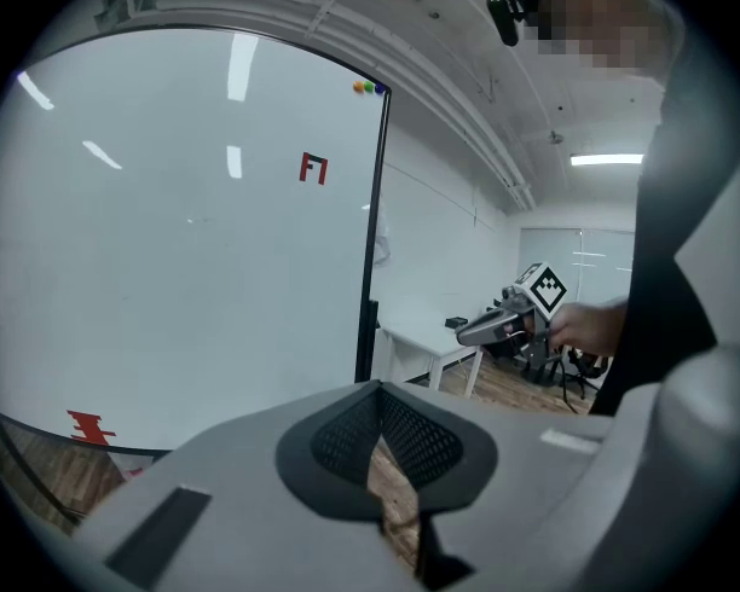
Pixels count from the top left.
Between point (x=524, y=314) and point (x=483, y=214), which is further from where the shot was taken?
point (x=483, y=214)

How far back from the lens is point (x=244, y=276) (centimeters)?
26.1

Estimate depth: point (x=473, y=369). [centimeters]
165.7

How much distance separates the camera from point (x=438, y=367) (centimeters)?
116.2

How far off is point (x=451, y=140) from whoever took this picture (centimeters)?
178.8

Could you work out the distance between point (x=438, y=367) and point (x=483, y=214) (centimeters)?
239.9

